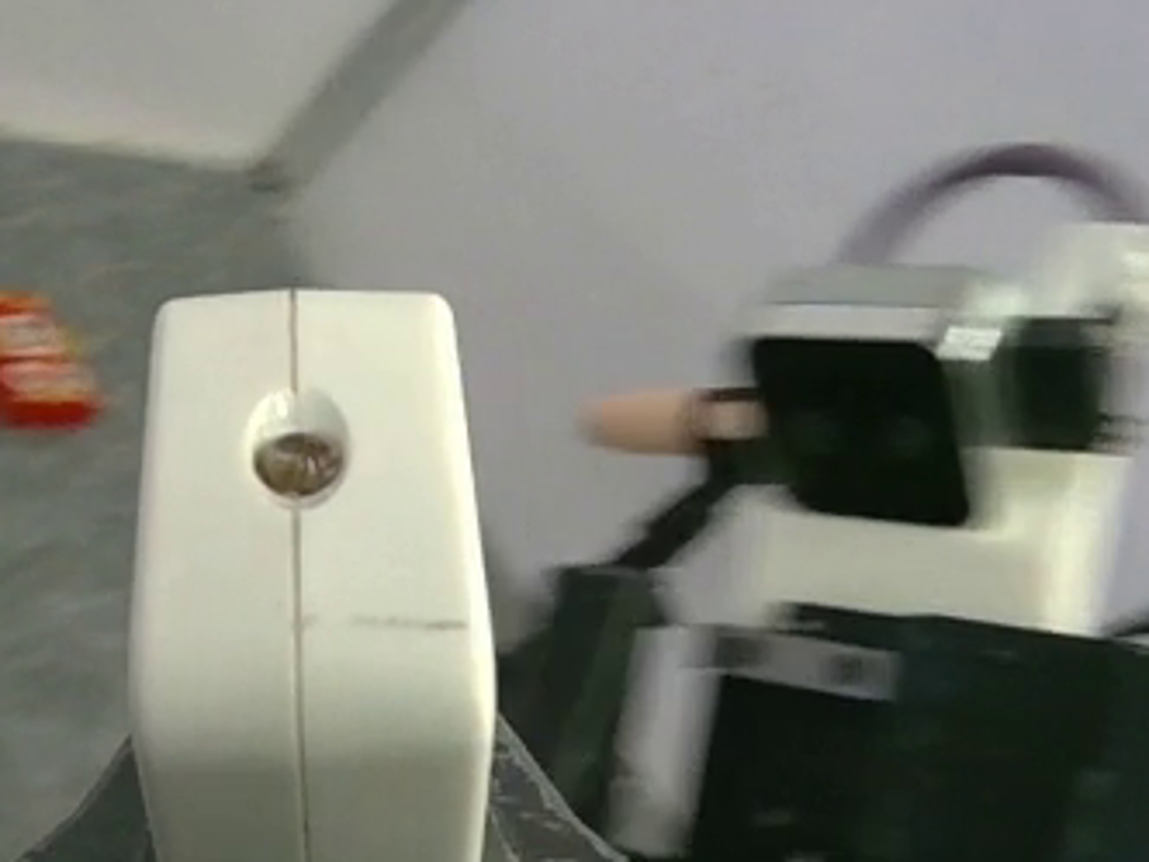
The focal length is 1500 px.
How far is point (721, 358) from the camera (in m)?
0.88
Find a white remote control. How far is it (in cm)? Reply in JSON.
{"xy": [306, 611], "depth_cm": 8.3}
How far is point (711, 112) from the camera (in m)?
0.87
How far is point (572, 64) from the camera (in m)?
0.92
